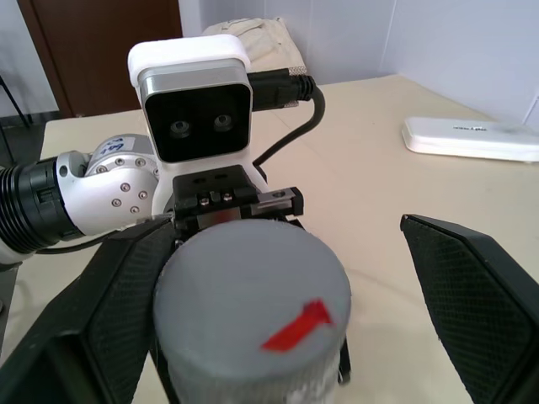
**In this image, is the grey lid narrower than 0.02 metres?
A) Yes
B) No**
B

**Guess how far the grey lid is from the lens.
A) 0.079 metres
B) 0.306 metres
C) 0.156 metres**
A

